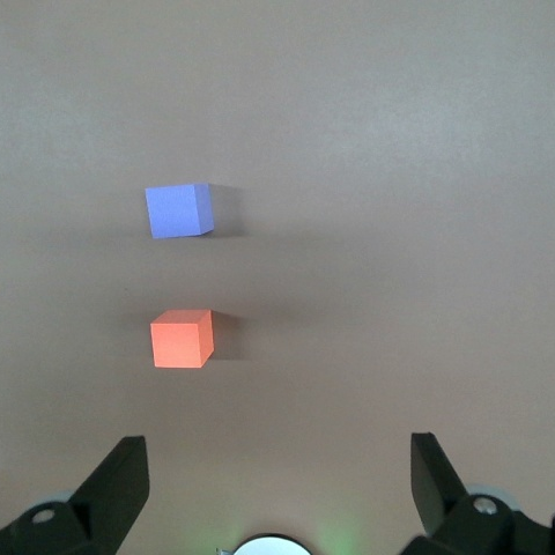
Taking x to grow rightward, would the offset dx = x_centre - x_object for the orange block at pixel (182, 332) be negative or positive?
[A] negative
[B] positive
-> B
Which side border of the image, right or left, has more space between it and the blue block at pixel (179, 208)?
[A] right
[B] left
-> A
